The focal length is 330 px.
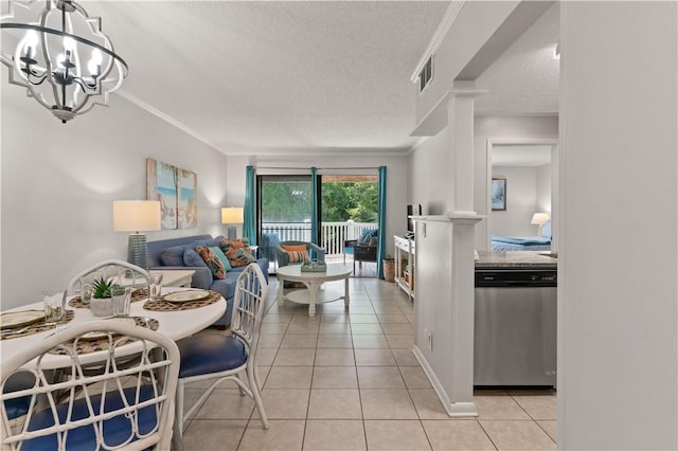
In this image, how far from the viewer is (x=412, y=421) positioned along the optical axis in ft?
6.58

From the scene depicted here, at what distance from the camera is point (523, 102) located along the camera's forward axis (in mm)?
3229

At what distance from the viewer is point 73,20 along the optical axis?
6.93ft

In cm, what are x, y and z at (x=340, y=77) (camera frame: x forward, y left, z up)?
(302, -1, 135)

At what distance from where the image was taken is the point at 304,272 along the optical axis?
4.23 metres

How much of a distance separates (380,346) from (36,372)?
2653 millimetres

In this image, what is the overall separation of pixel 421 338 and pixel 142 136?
3.68 meters

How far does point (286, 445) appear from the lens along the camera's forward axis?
181cm

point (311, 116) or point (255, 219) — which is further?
point (255, 219)

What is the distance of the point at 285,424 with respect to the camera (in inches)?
78.5

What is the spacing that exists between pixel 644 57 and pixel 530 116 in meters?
3.46

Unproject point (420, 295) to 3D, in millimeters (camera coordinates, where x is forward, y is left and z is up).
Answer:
(2844, -697, -606)

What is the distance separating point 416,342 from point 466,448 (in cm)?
118

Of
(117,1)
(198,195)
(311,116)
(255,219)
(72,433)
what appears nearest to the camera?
(72,433)

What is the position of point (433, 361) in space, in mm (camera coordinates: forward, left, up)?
(2449, -703, -1009)

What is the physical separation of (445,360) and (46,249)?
9.99 feet

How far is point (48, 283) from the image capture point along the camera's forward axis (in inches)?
100

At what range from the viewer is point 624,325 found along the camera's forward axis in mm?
744

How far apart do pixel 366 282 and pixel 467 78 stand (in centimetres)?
461

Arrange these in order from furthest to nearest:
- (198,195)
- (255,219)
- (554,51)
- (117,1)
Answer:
(255,219)
(198,195)
(554,51)
(117,1)

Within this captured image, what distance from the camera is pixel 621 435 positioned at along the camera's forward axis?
29.6 inches

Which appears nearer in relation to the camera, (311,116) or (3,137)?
(3,137)

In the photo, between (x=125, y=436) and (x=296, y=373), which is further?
(x=296, y=373)
